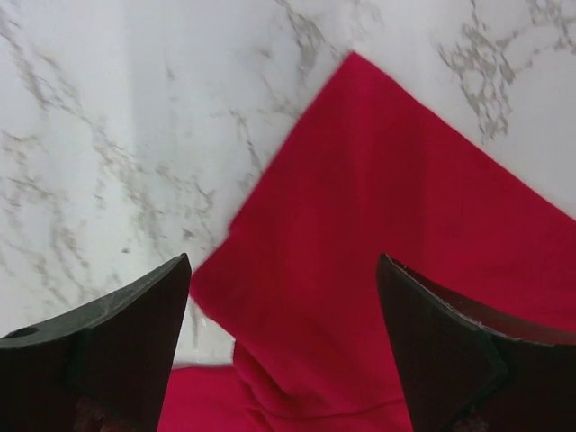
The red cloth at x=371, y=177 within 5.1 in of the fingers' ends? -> Yes.
